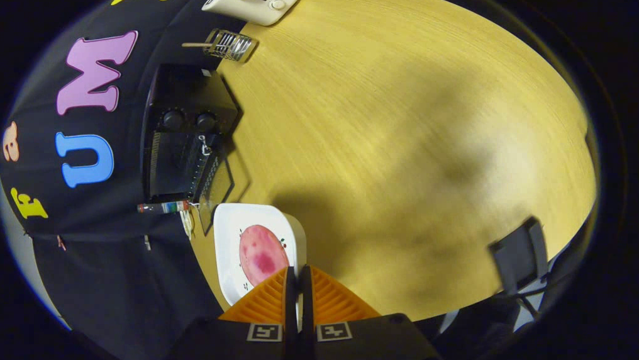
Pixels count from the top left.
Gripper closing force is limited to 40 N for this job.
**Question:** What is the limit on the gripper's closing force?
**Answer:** The closing force is limited to 40 N.

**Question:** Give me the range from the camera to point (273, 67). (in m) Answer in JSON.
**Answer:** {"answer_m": 0.316}

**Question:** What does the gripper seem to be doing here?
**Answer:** Reaching toward a white container

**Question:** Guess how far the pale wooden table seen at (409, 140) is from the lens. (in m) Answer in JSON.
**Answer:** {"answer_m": 0.196}

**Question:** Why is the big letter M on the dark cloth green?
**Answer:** The letter M is actually pinkish purple, not green.

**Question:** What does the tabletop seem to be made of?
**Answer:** It looks like light-coloured wood or a wood-grain laminate.

